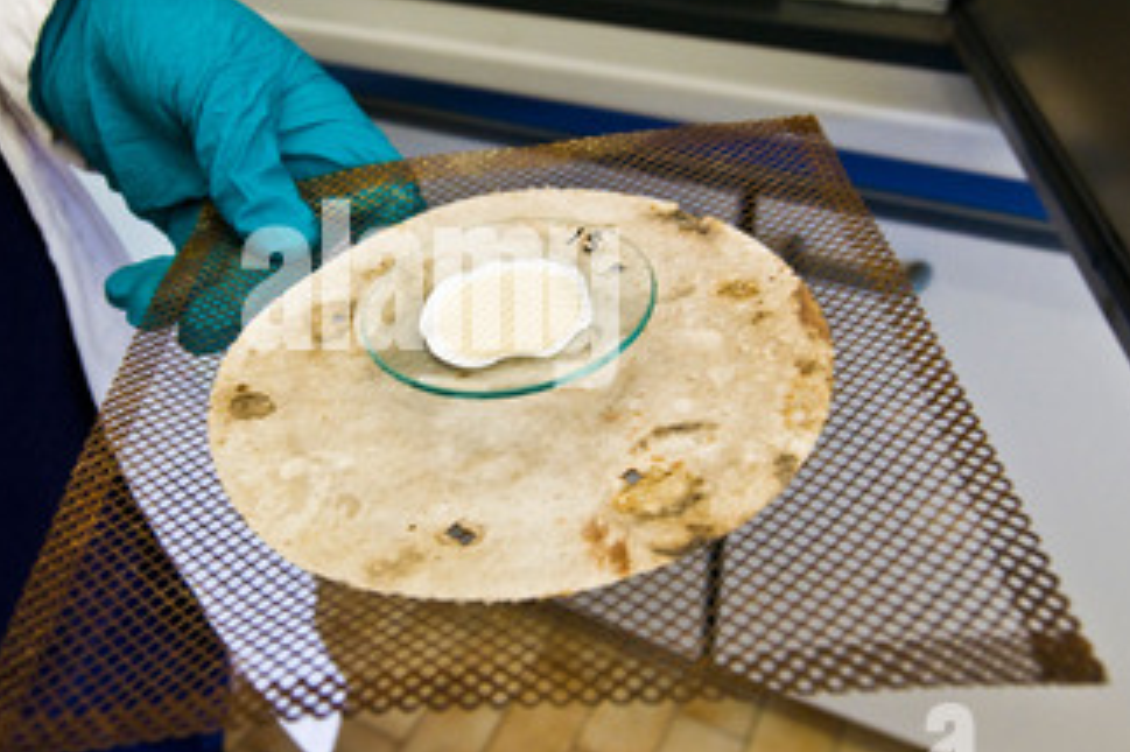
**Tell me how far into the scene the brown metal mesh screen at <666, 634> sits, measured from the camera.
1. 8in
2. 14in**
2

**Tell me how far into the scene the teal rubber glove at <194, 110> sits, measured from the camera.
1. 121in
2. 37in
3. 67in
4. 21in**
4

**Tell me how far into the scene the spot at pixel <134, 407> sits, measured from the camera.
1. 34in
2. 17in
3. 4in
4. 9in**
2

